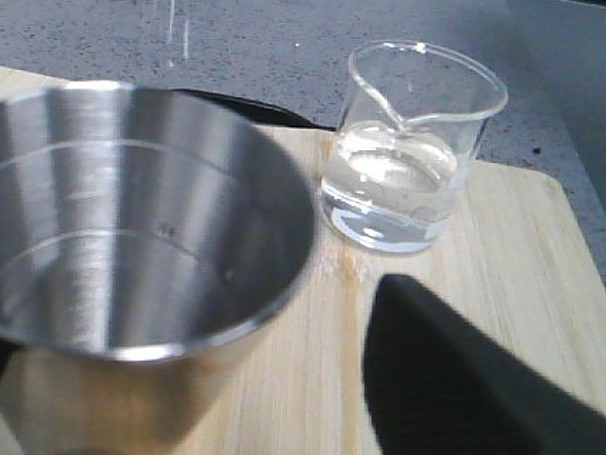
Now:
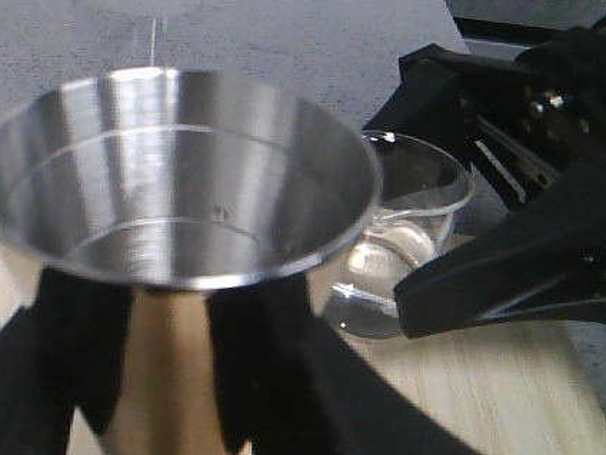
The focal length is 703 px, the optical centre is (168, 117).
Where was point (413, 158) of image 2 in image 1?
[443, 72]
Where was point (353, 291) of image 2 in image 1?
[372, 207]
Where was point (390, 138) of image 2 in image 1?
[421, 48]
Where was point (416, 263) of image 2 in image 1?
[439, 179]
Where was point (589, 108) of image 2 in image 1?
out of view
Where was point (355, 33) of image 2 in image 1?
out of view
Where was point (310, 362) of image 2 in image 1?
on the gripper
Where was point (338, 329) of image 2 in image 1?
on the gripper
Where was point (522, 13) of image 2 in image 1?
out of view
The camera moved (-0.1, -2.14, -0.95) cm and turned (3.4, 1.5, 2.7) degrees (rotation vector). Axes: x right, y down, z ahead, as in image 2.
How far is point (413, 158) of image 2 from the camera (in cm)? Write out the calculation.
In image 1: (443, 72)
Lens distortion: small
With the camera's turn undone = (443, 72) rotated by (-3.4, -1.5, -2.7) degrees = (420, 102)
Parallax in y = 102 − 158 = -56 px
Pixels from centre = 102 − 117 = -15 px
Depth = (focal length × move down − pixels from centre × move ahead) ÷ parallax = (703 × (-2.14) − (-15) × (-0.95)) ÷ (-56) = (-1504.42 − 14.25) ÷ (-56) = -1518.67 ÷ (-56) = 27.1 cm
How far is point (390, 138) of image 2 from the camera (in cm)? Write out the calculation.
In image 1: (421, 48)
Lens distortion: small
With the camera's turn undone = (421, 48) rotated by (-3.4, -1.5, -2.7) degrees = (397, 79)
Parallax in y = 79 − 138 = -59 px
Pixels from centre = 79 − 117 = -38 px
Depth = (focal length × move down − pixels from centre × move ahead) ÷ parallax = (703 × (-2.14) − (-38) × (-0.95)) ÷ (-59) = (-1504.42 − 36.1) ÷ (-59) = -1540.52 ÷ (-59) = 26.1 cm
